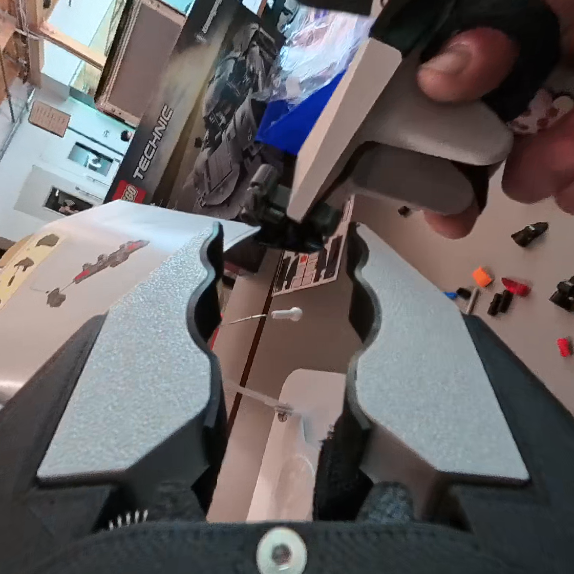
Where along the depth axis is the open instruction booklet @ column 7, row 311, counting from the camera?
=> 33.4 centimetres.
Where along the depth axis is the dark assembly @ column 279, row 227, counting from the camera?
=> 13.9 centimetres.
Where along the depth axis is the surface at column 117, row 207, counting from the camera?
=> 44.4 centimetres.
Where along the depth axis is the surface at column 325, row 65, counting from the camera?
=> 47.2 centimetres.
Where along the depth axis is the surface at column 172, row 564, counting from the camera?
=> 5.0 centimetres.
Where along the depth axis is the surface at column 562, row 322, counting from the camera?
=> 25.4 centimetres.
